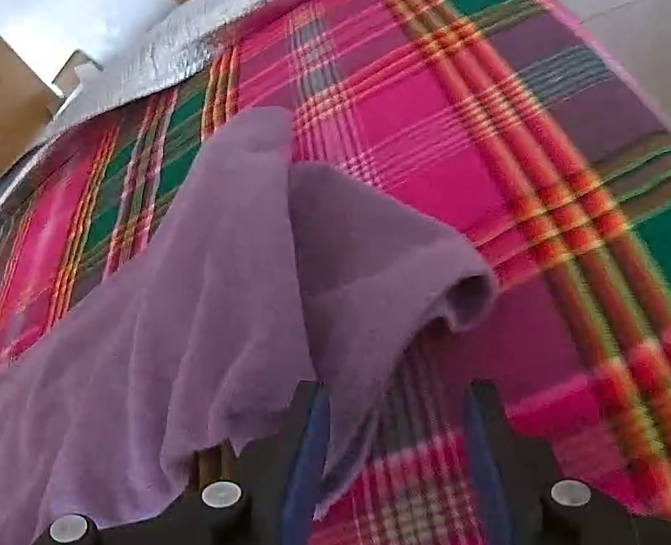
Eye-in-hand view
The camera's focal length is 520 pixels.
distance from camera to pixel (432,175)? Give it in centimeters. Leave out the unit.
18.9
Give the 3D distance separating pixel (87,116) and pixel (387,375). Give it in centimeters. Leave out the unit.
41.1
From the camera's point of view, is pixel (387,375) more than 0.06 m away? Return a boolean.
True
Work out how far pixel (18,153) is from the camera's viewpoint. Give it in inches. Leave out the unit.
44.8
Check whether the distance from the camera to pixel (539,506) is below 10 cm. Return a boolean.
True
